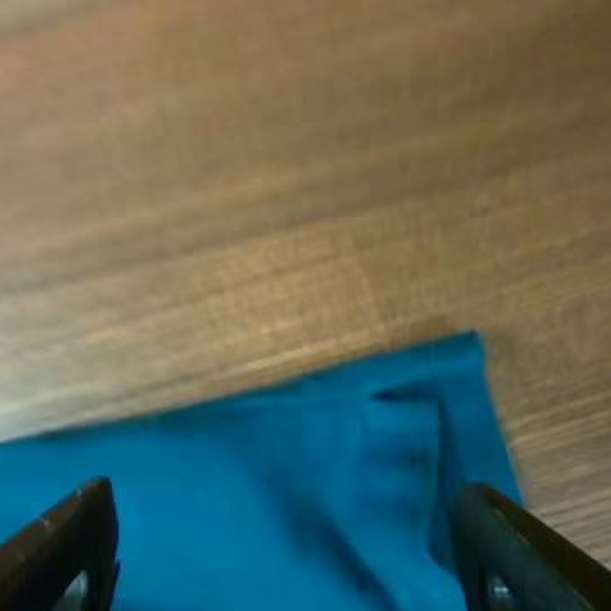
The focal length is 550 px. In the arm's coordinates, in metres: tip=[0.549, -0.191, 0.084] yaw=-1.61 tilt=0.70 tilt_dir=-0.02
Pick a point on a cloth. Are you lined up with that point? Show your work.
Cloth: at (289, 482)
Going straight down, the gripper lands at: (304, 480)
Offset right in the picture ≈ -0.005 m
Offset up in the picture ≈ -0.001 m
Picture right, in the arm's axes = (cos(yaw), sin(yaw)) = (cos(-1.61), sin(-1.61)) = (-0.039, -0.999)
Picture up, in the arm's axes = (-sin(yaw), cos(yaw)) = (0.999, -0.039)
Move = offset right × picture right + offset up × picture up = -0.005 × (-0.039, -0.999) + (-0.001) × (0.999, -0.039) = (-0.001, 0.005) m
Goal = tip + move = (0.549, -0.191) + (-0.001, 0.005) = (0.548, -0.186) m
Length of the move = √((-0.001)² + 0.005²) = 0.005 m
Lined up (within 0.02 m)? 0.005 < 0.02, so yes
